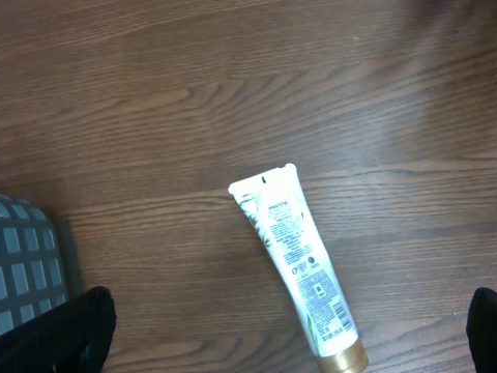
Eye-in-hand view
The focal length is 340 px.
How much should the hand move in the plane perpendicular to the gripper's axis to point right at the gold cap? Roughly is fine. Answer: 64mm right and 207mm down to line up with the gold cap.
Fingertips: closer than 110mm to the tube? Answer: No.
Along the gripper's forward direction, how far do the fingertips have left to the gold cap? Roughly is fine. Answer: About 142mm, forward only.
